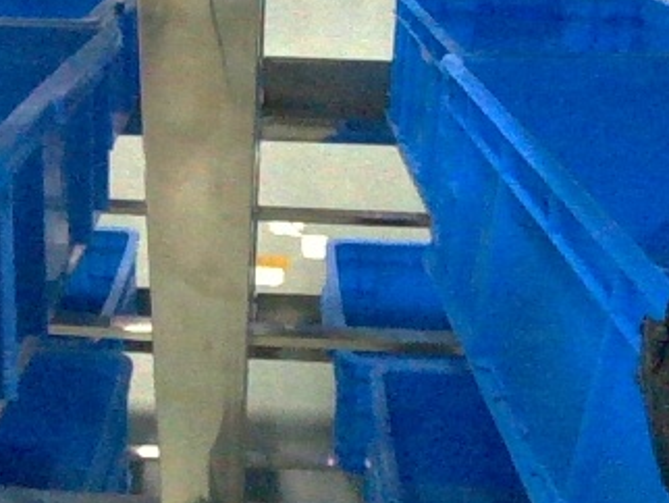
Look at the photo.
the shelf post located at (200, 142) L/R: left
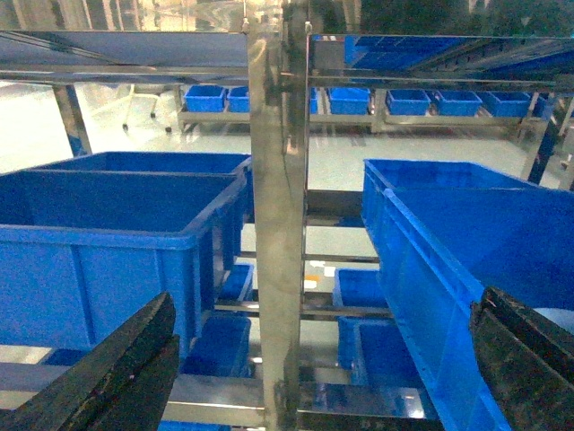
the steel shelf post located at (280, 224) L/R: left
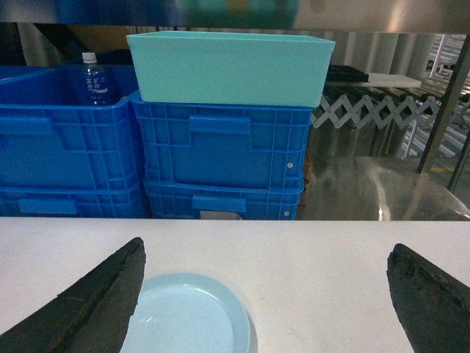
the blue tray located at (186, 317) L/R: left
